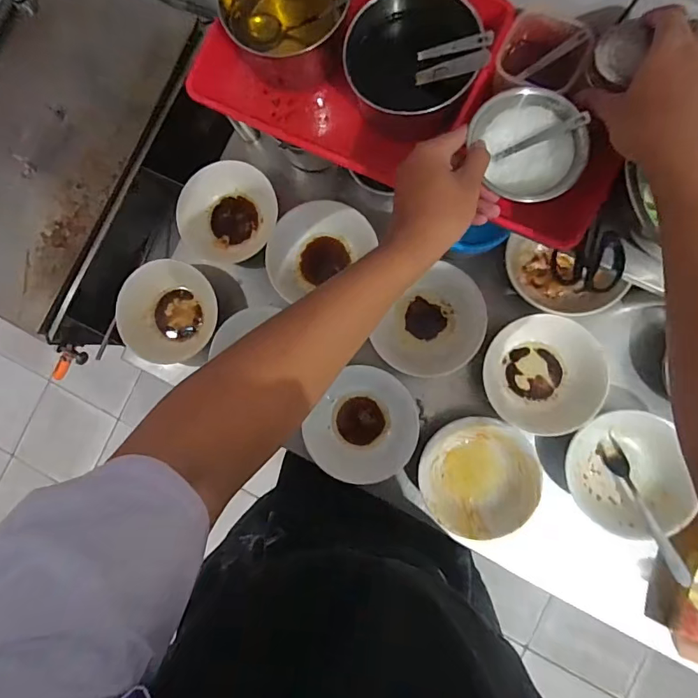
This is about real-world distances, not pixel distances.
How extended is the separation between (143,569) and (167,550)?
18 mm

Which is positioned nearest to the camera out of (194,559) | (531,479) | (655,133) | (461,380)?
(194,559)

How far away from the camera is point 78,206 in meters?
0.714

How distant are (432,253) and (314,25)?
1.116 feet

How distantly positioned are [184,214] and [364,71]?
33.0 centimetres

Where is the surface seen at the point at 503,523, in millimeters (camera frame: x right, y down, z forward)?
(200, 225, 625)

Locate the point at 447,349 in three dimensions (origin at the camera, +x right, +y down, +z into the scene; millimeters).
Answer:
(141, -3, 671)

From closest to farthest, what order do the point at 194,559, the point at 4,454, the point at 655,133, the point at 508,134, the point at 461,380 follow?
the point at 194,559, the point at 655,133, the point at 508,134, the point at 461,380, the point at 4,454

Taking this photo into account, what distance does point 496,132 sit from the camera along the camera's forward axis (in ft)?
1.539

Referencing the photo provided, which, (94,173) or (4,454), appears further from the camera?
(4,454)

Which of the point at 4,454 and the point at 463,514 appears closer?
the point at 463,514

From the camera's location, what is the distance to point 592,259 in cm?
51.5

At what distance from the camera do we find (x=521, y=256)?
647 millimetres

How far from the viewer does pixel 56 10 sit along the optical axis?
0.713 metres

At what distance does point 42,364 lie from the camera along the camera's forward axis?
183.8cm

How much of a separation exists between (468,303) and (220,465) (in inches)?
16.78

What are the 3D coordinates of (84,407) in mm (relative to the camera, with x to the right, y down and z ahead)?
(-1008, 216, 1679)

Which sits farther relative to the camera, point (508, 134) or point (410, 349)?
point (410, 349)

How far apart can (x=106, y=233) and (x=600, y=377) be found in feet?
2.584

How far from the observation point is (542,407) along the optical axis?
66.3cm

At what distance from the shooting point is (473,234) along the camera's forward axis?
60.1 cm

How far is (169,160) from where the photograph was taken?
2.545 ft

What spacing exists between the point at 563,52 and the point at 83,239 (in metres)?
0.722
